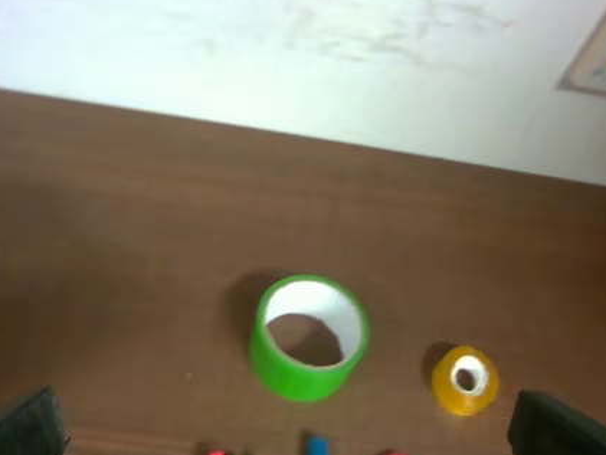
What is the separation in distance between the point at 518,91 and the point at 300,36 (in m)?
0.278

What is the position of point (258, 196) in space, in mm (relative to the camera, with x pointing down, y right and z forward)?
(-34, -50, 519)

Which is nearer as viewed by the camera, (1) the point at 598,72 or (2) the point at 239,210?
(2) the point at 239,210

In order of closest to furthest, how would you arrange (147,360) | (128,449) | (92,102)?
(128,449), (147,360), (92,102)

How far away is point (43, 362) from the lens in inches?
13.57

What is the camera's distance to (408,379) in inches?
15.93

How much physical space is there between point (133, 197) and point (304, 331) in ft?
0.734

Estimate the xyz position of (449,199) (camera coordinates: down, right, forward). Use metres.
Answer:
(-0.035, 0.183, 0.591)

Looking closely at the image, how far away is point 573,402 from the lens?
427 millimetres

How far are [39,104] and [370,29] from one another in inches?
15.51

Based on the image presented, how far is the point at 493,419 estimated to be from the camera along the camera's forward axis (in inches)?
15.63

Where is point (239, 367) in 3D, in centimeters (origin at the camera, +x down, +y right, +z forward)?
(11.5, -5.2, 37.7)

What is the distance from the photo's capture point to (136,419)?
0.332 m

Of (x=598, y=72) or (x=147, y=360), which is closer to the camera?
(x=147, y=360)

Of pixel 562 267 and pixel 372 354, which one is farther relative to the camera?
pixel 562 267

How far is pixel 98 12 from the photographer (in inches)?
19.47

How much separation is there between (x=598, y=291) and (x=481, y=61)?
0.296m

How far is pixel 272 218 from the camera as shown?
0.501 m

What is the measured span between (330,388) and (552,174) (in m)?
0.503

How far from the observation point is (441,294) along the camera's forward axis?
1.573ft

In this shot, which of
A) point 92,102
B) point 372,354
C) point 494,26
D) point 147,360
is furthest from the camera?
point 92,102

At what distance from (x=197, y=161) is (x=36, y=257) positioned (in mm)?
202

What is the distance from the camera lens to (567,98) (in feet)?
1.940
